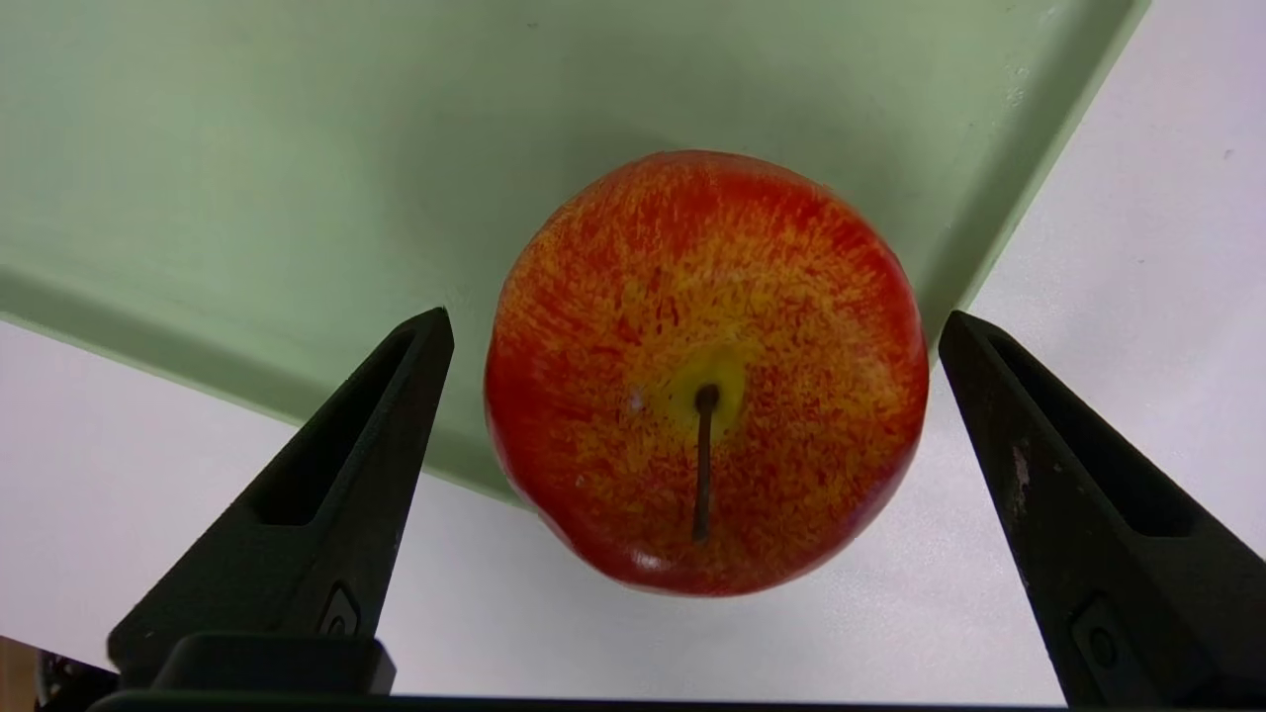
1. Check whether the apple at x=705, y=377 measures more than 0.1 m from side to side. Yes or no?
no
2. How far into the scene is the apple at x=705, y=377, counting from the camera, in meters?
It's about 0.10 m away.
